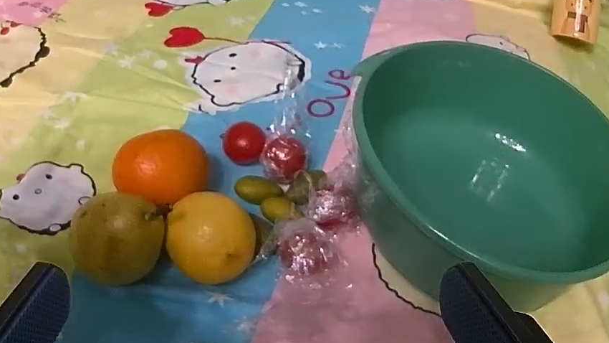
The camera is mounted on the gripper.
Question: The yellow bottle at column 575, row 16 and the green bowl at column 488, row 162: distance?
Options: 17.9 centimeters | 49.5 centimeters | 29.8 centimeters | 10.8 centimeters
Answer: 29.8 centimeters

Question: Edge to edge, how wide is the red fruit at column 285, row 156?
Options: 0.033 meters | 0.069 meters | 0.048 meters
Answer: 0.033 meters

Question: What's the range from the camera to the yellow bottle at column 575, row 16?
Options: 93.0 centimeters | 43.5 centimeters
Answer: 43.5 centimeters

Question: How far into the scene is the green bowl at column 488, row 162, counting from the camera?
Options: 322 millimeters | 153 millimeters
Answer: 322 millimeters

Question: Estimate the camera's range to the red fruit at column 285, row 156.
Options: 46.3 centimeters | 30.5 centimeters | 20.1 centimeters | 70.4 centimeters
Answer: 30.5 centimeters

